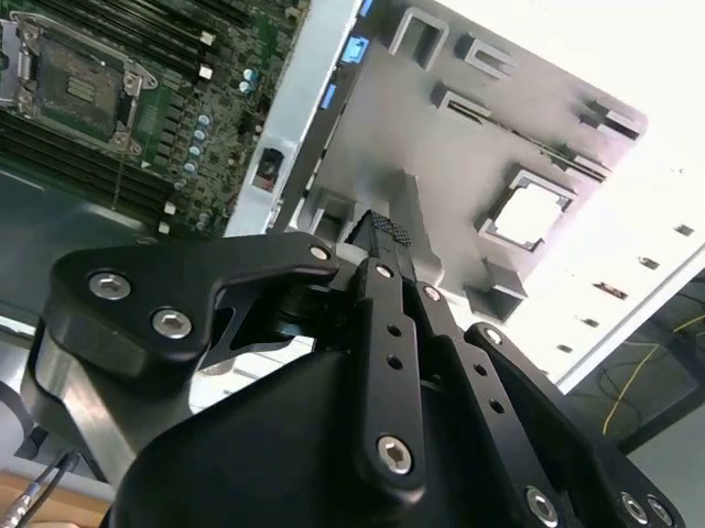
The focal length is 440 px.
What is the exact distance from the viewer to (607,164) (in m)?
0.346

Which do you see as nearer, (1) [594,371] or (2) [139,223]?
(2) [139,223]

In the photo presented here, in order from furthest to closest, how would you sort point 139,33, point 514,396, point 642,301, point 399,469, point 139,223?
1. point 642,301
2. point 139,223
3. point 139,33
4. point 514,396
5. point 399,469

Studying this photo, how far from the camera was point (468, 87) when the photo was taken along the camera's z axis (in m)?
0.321

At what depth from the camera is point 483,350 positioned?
0.108 meters

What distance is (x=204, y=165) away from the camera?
1.148 ft

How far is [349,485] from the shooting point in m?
0.062

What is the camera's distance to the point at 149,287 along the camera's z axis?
0.255ft

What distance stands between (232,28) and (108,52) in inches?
3.65

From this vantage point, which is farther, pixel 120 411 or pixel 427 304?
pixel 427 304

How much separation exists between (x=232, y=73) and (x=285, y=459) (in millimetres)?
307

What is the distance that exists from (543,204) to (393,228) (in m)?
0.234

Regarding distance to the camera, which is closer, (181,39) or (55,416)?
(55,416)

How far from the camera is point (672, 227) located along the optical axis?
38.2cm

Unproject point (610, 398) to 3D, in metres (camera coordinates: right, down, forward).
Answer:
(0.983, 0.522, 1.633)

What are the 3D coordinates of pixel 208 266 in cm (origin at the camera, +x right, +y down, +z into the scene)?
(-3.0, 0.1, 9.1)

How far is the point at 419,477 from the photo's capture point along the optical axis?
0.207 feet

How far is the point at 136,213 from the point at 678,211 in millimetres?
469

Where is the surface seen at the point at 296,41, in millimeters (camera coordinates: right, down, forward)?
(-20, -83, 164)

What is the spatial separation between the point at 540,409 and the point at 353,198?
287 millimetres

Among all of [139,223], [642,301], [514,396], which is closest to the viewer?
[514,396]

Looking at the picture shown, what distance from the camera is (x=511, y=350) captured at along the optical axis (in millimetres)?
120

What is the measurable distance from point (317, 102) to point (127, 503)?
0.156 metres
